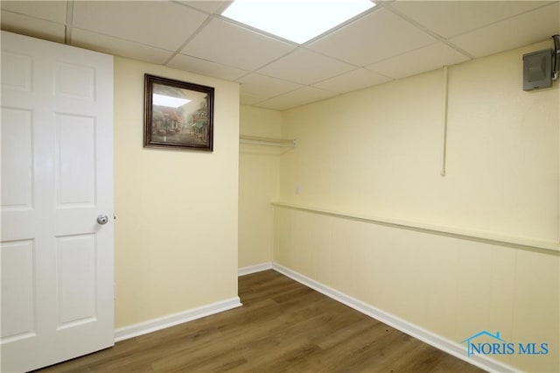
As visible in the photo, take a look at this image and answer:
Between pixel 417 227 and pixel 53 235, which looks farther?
pixel 417 227

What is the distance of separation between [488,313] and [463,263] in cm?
38

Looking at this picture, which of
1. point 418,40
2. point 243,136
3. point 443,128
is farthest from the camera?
point 243,136

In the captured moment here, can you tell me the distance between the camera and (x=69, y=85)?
6.81ft

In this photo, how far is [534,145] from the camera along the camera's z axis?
2.00 m

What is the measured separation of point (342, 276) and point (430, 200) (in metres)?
1.29

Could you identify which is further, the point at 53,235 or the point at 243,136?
the point at 243,136

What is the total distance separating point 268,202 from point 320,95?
171 cm

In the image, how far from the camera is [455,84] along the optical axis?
2.38m

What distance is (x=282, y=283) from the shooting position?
3730 mm

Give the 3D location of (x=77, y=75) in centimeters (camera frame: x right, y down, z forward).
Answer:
(-146, -80, 210)

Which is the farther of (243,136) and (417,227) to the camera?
(243,136)

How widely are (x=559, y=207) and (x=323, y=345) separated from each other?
6.36 feet

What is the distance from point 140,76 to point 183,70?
1.22 feet

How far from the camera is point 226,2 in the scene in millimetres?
1589

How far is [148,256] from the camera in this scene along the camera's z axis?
100 inches

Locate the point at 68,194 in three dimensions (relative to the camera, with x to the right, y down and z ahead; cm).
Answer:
(-153, 6, 210)

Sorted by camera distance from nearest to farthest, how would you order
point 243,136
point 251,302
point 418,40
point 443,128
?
point 418,40 < point 443,128 < point 251,302 < point 243,136

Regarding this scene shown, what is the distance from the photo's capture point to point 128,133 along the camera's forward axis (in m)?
2.41

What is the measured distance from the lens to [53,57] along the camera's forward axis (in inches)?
79.3

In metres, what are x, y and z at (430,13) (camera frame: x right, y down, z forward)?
(0.86, -0.99, 1.66)

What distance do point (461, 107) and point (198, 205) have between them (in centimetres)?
244

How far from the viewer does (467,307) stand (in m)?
2.26
